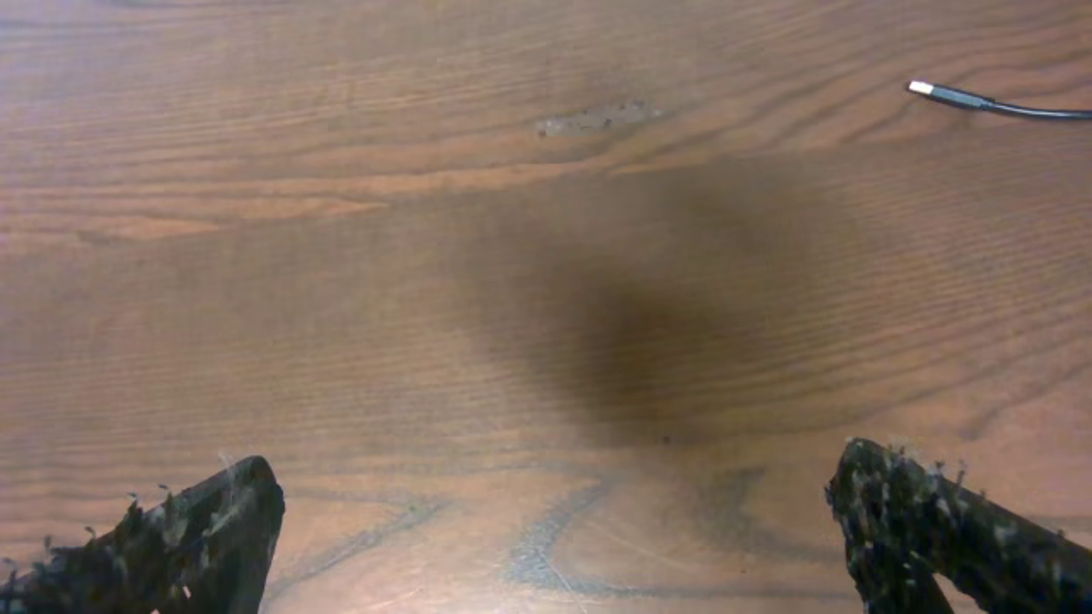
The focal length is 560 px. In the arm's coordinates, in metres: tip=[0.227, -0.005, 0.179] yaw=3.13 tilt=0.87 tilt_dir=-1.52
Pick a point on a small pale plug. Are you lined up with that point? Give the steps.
Small pale plug: at (923, 86)
Where the gripper would land, going straight down: (571, 543)
Gap right in the image ~ 0.224 m
Gap up in the image ~ 0.260 m
Image right, in the arm's axes = (cos(yaw), sin(yaw)) = (cos(3.13), sin(3.13)) = (-1.000, 0.012)
Image up, in the arm's axes = (-sin(yaw), cos(yaw)) = (-0.012, -1.000)
Move = gap right * image right + gap up * image up = 0.224 * (-1.000, 0.012) + 0.260 * (-0.012, -1.000) = (-0.227, -0.257) m
New position = tip + move = (0.227, -0.005) + (-0.227, -0.257) = (0.000, -0.262) m
Distance to move = sqrt((-0.227)**2 + (-0.257)**2) = 0.343 m
Lined up (within 0.02 m)? 0.343 >= 0.02, so no
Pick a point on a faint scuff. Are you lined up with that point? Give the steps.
Faint scuff: at (594, 118)
Where the gripper would land, going straight down: (571, 543)
Gap right in the image ~ 0.020 m
Gap up in the image ~ 0.254 m
Image right, in the arm's axes = (cos(yaw), sin(yaw)) = (cos(3.13), sin(3.13)) = (-1.000, 0.012)
Image up, in the arm's axes = (-sin(yaw), cos(yaw)) = (-0.012, -1.000)
Move = gap right * image right + gap up * image up = 0.020 * (-1.000, 0.012) + 0.254 * (-0.012, -1.000) = (-0.023, -0.254) m
New position = tip + move = (0.227, -0.005) + (-0.023, -0.254) = (0.204, -0.259) m
Distance to move = sqrt((-0.023)**2 + (-0.254)**2) = 0.255 m
Lined up (within 0.02 m)? 0.255 >= 0.02, so no
